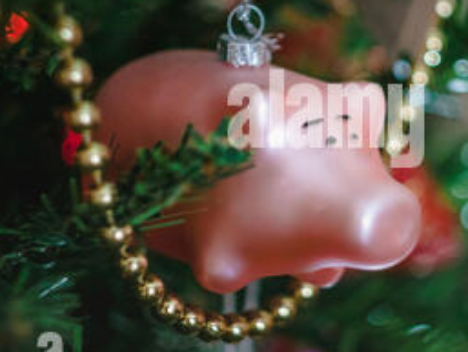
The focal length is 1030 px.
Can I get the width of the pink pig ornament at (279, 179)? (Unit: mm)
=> Around 61 millimeters, I'd say.
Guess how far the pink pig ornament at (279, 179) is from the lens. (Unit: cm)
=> It's about 26.4 centimeters away.
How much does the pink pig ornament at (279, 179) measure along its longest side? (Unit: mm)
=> I'd say 90 millimeters.
